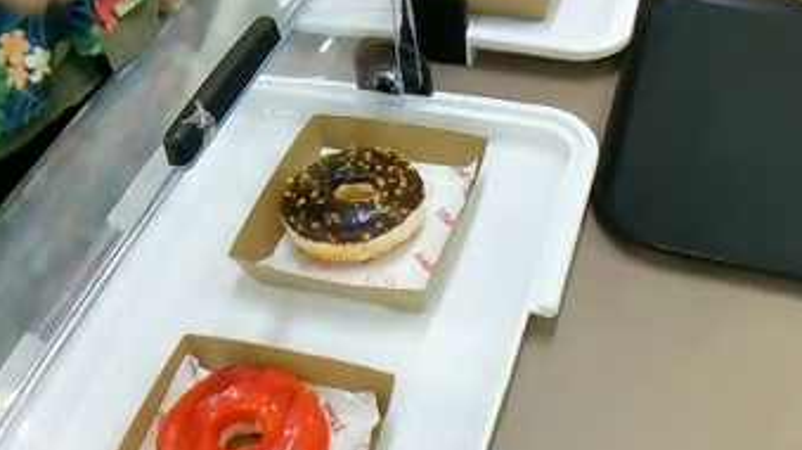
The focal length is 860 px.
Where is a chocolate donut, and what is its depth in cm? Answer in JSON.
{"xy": [356, 202], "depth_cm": 54.5}
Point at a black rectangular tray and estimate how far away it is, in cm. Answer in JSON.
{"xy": [772, 148], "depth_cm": 57.9}
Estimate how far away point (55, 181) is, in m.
0.35
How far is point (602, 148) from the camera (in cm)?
58.6
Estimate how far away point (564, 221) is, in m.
0.52
